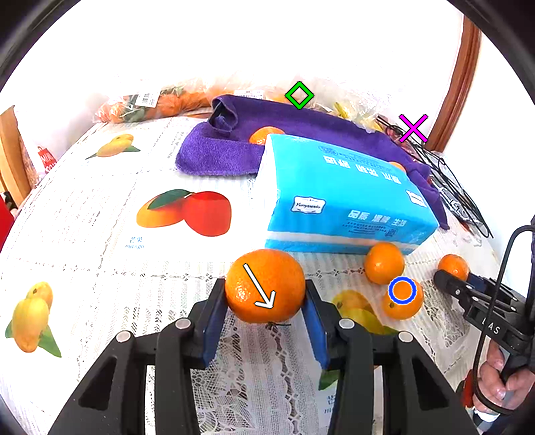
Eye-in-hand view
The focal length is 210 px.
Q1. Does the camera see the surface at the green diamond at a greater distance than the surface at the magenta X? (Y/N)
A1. N

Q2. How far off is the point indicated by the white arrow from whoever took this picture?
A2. 89 mm

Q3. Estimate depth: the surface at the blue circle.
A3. 119 mm

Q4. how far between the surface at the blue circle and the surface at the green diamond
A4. 377 mm

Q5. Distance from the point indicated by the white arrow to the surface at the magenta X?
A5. 754 mm

